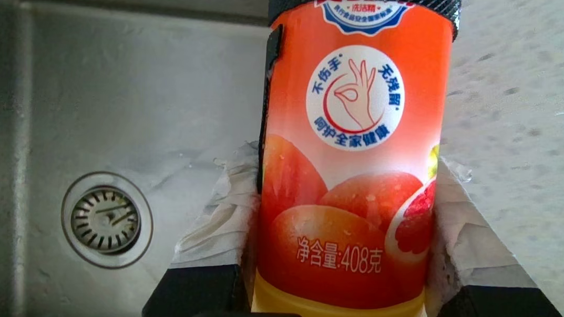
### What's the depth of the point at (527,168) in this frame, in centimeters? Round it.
14

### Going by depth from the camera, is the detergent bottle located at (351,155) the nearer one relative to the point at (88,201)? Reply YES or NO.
YES

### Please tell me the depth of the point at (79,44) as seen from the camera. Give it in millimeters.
390

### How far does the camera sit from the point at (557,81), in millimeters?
137

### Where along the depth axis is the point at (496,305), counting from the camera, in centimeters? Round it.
7

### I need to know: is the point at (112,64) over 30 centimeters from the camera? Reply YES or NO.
YES

